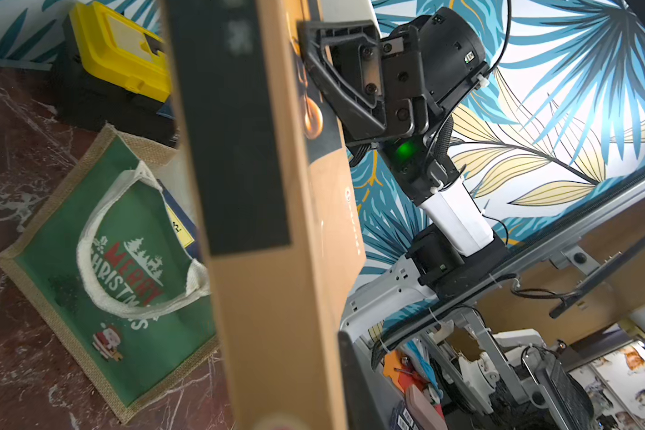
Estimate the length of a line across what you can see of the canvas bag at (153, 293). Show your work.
Physical size ≈ 25.5 cm
Edges: (65, 179), (205, 360)
Size in the image = sqrt((205 - 65)^2 + (360 - 179)^2) = 229 px
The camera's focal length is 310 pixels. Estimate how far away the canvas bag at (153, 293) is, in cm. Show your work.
Depth = focal length * physical size / size in the image = 310 * 25.5 / 229 = 34.5 cm
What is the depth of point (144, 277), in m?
0.353
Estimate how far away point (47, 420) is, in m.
0.332
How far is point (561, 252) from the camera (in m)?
0.715
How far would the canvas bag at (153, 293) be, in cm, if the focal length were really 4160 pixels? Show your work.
Depth = focal length * physical size / size in the image = 4160 * 25.5 / 229 = 463.2 cm
